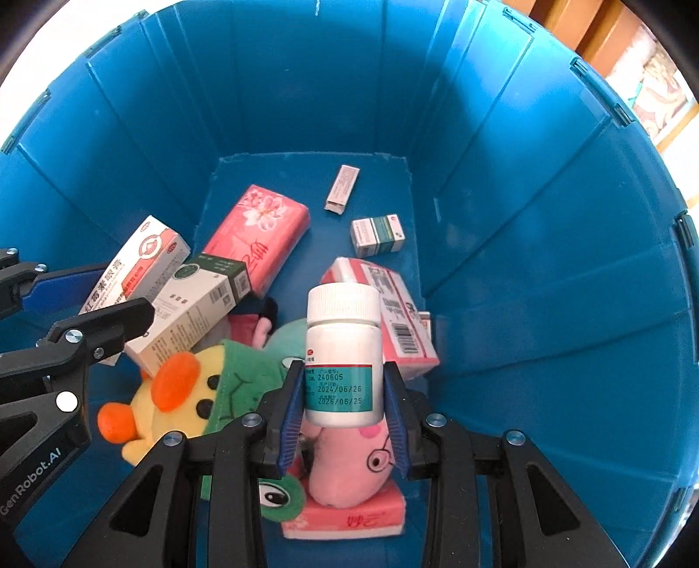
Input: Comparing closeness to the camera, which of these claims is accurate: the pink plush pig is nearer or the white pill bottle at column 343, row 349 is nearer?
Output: the white pill bottle is nearer
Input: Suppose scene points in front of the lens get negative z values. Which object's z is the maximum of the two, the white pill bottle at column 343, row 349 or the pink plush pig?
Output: the white pill bottle
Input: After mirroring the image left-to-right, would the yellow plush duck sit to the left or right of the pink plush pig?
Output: right
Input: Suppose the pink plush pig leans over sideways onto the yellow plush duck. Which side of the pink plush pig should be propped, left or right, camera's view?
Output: left
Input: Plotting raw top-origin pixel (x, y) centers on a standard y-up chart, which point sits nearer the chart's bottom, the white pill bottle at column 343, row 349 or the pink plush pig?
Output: the white pill bottle
